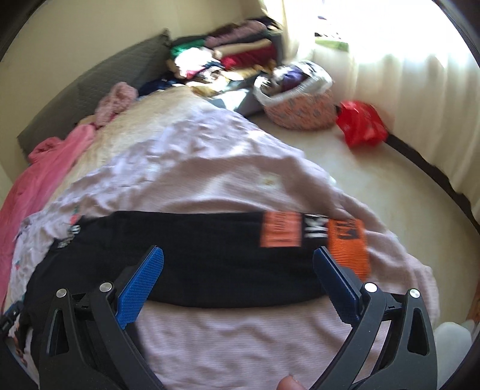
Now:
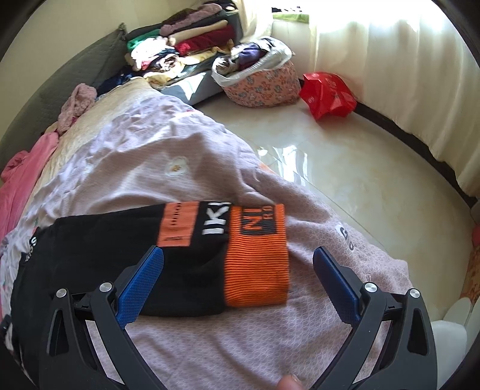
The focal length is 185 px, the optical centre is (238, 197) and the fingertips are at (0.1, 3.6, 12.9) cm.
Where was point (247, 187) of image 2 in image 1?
[336, 205]
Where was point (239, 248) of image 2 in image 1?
[336, 249]
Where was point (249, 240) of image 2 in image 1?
[342, 243]
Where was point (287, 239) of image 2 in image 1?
[365, 244]
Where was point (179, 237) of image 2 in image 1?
[285, 239]
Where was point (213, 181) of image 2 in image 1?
[307, 198]
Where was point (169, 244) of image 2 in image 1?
[275, 245]
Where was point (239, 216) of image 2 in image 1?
[333, 225]
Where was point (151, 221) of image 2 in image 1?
[253, 225]
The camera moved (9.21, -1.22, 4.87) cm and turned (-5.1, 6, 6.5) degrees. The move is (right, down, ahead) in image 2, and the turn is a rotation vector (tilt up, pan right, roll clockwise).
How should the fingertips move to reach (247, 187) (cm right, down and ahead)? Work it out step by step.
In image 1: (336, 205)
Lens distortion: too large to triangulate
Depth ≈ 16.6 cm
Right of the camera = (x - centre x) · depth / focal length = (247 - 238) · 16.6 / 185 = 0.8 cm
Down from the camera = (y - centre y) · depth / focal length = (187 - 197) · 16.6 / 185 = -0.9 cm
From the fingertips = (right, down, depth) - fingertips = (0.8, -0.9, 16.6) - (0.1, 3.6, 12.9) = (0.7, -4.5, 3.7) cm
Is that point where the fingertips would close? no
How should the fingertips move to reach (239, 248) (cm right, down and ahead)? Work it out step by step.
In image 1: (336, 249)
Lens distortion: too large to triangulate
Depth ≈ 14.0 cm
Right of the camera = (x - centre x) · depth / focal length = (239 - 238) · 14.0 / 185 = 0.1 cm
Down from the camera = (y - centre y) · depth / focal length = (248 - 197) · 14.0 / 185 = 3.9 cm
From the fingertips = (right, down, depth) - fingertips = (0.1, 3.9, 14.0) - (0.1, 3.6, 12.9) = (0.0, 0.3, 1.1) cm
Is that point where the fingertips would close? maybe
